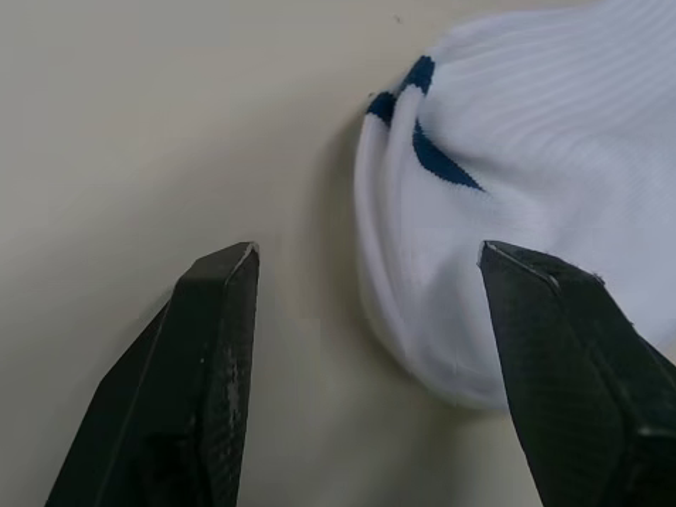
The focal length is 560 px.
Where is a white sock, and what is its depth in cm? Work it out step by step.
Location: (595, 135)
Edge pixels: (515, 15), (668, 343)
Apparent size = sqrt((668 - 515)**2 + (343 - 15)**2) = 362 px
True size ~ 8.7 cm
Depth = focal length * true size / apparent size = 560 * 8.7 / 362 = 13.5 cm
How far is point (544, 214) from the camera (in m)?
0.122
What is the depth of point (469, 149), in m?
0.118
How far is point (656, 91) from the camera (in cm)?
15.0
